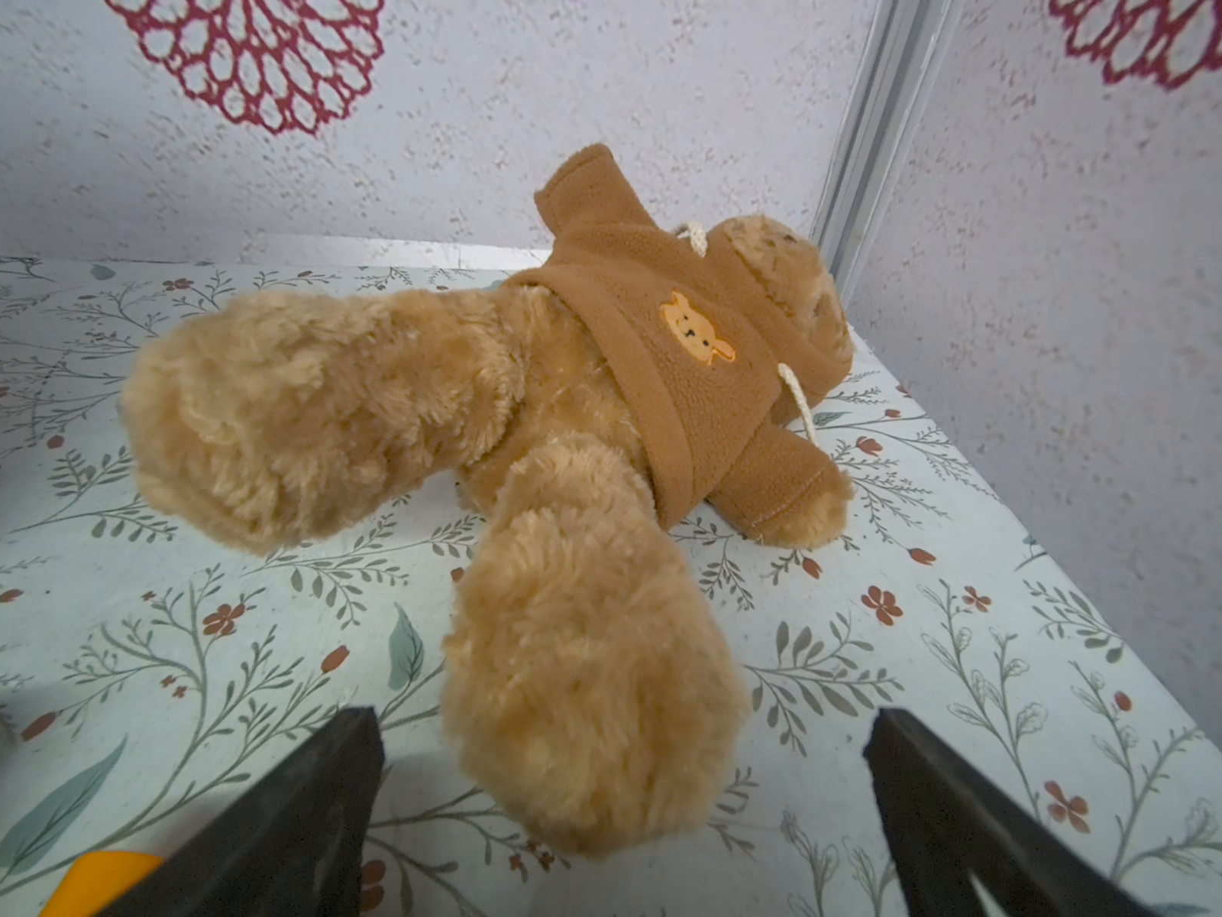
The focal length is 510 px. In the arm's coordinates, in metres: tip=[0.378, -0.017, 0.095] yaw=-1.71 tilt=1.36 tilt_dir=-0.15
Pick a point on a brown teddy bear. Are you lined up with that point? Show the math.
Brown teddy bear: at (533, 412)
Going straight down, the gripper lands at: (628, 742)
Gap right in the image ≈ -0.035 m
Gap up in the image ≈ 0.113 m
Image right, in the arm's axes = (cos(yaw), sin(yaw)) = (cos(-1.71), sin(-1.71)) = (-0.139, -0.990)
Image up, in the arm's axes = (-sin(yaw), cos(yaw)) = (0.990, -0.139)
Move = gap right × image right + gap up × image up = -0.035 × (-0.139, -0.990) + 0.113 × (0.990, -0.139) = (0.117, 0.019) m
Goal = tip + move = (0.378, -0.017) + (0.117, 0.019) = (0.495, 0.002) m
Distance to move = √(0.117² + 0.019²) = 0.119 m
Lined up (within 0.02 m)? 0.119 ≥ 0.02, so no
